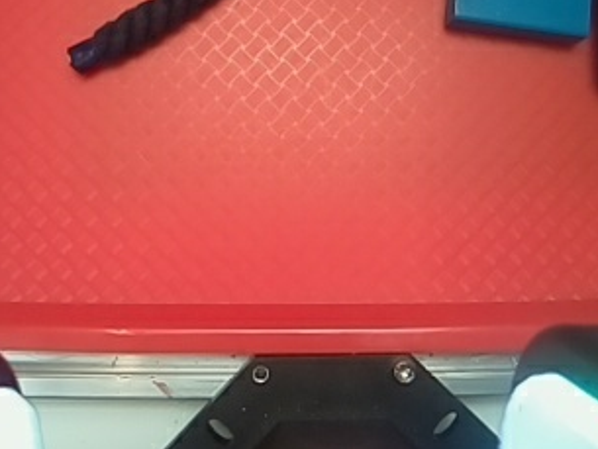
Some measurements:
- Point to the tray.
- (236, 261)
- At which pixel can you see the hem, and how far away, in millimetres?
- This photo doesn't show any hem.
